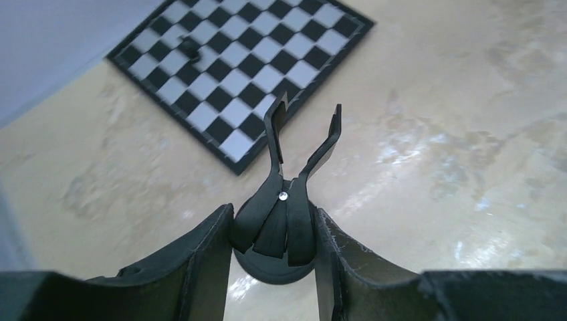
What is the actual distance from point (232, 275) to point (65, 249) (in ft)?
0.83

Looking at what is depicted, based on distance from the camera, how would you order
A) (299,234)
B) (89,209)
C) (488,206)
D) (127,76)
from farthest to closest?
1. (127,76)
2. (89,209)
3. (488,206)
4. (299,234)

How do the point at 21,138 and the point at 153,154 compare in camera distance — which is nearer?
the point at 153,154

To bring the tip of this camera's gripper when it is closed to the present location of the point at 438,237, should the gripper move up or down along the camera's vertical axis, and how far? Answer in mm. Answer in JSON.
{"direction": "down", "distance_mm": 73}

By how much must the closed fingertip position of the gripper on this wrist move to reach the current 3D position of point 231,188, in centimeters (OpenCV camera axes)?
(-7.3, 1.3, 26.6)

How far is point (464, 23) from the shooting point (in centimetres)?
44.8

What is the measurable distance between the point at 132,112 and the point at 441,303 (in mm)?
520

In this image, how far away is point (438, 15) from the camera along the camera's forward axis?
0.46m

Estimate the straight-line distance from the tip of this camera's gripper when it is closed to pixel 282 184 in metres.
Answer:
0.02

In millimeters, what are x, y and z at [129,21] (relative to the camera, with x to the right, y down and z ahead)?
(-282, -251, 505)

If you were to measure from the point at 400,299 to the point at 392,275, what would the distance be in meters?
0.03

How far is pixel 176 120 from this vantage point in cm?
43.0

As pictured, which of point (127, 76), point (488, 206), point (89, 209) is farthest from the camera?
point (127, 76)

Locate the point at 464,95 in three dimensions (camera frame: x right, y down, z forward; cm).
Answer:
(25.8, -9.9, 41.7)

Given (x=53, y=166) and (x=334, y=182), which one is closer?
(x=334, y=182)

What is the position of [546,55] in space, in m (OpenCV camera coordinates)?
(0.383, -0.159, 0.421)

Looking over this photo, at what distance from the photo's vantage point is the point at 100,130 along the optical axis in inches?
18.20

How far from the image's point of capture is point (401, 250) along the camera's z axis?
37.1cm

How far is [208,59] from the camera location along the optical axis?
17.83 inches

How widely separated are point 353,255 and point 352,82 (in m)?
0.40

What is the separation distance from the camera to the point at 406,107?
0.42m

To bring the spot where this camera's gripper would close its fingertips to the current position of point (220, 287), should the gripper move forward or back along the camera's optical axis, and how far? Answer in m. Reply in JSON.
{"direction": "back", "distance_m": 0.050}

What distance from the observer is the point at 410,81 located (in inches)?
17.00

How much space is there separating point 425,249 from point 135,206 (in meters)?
0.41

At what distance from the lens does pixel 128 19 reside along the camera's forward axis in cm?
50.3

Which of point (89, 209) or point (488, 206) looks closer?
point (488, 206)

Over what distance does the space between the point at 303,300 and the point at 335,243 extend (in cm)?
31.3
